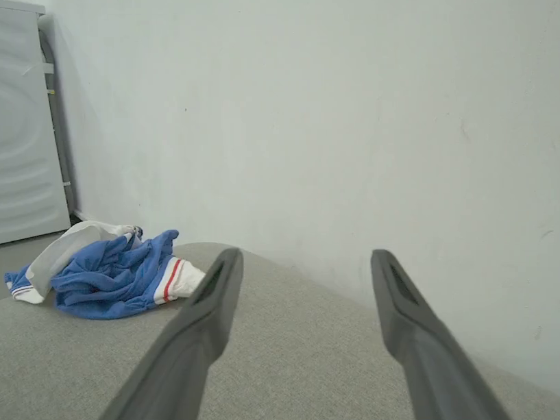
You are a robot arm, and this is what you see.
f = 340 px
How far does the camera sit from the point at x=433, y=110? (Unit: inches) ~17.3 in.
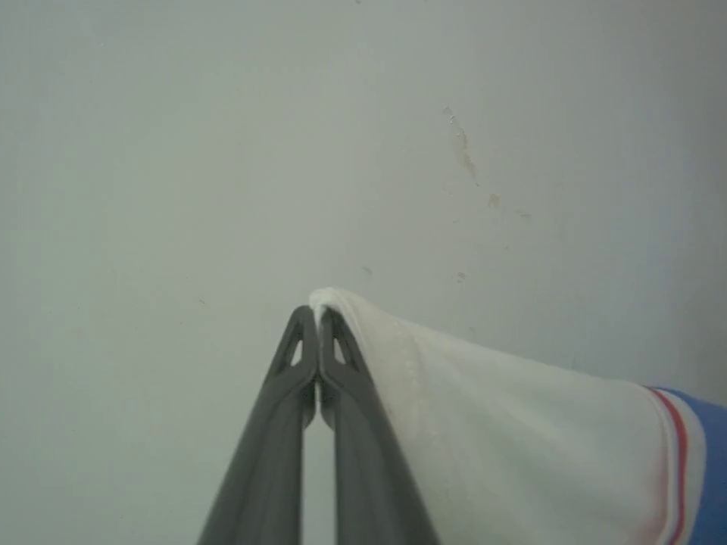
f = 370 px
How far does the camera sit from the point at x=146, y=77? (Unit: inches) ~13.1 in.
